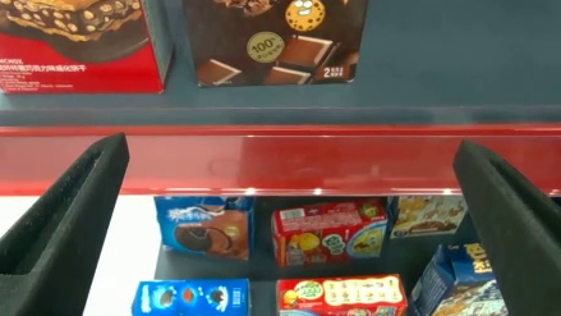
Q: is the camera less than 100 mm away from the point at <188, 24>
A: no
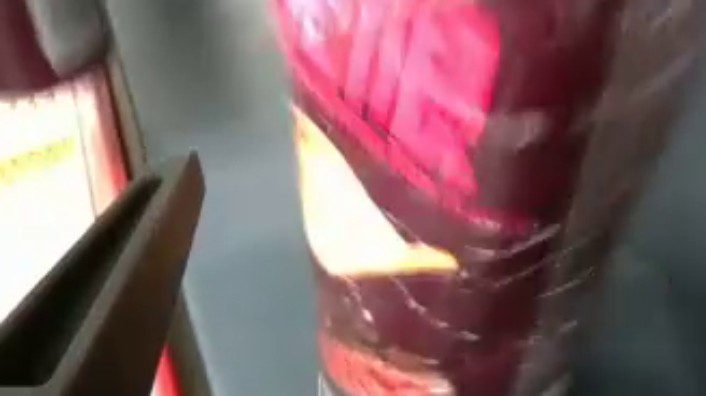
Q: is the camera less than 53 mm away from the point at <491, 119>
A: no
